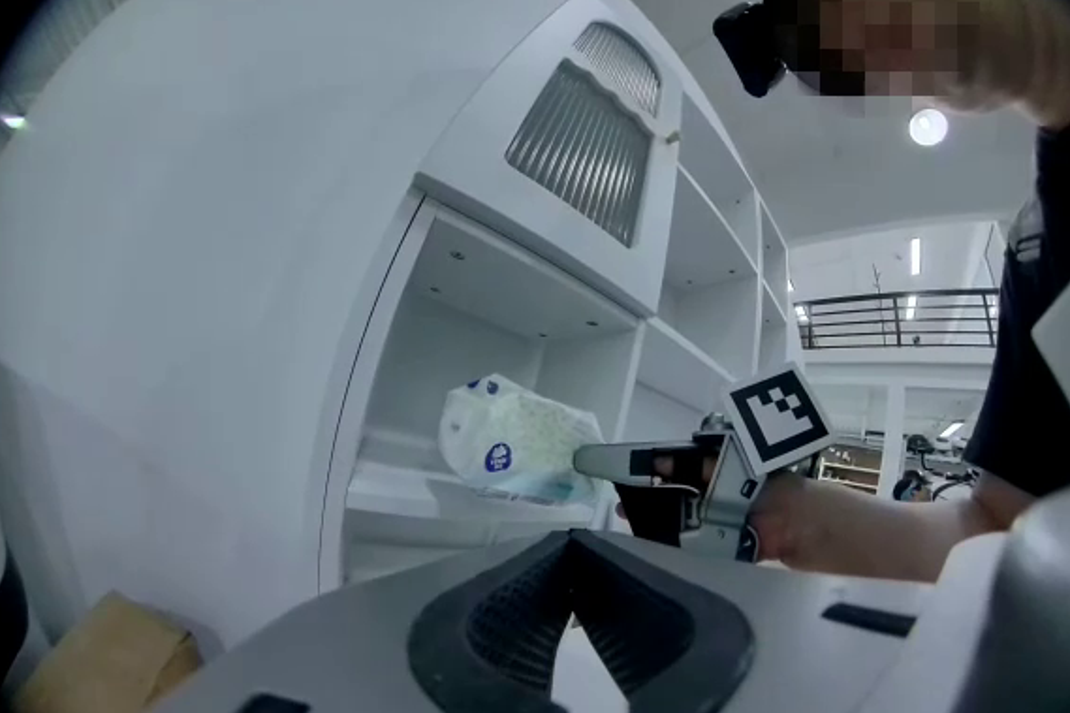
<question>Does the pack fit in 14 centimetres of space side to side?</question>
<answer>yes</answer>
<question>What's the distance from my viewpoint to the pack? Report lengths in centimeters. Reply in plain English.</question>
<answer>Looks like 21.3 centimetres.</answer>
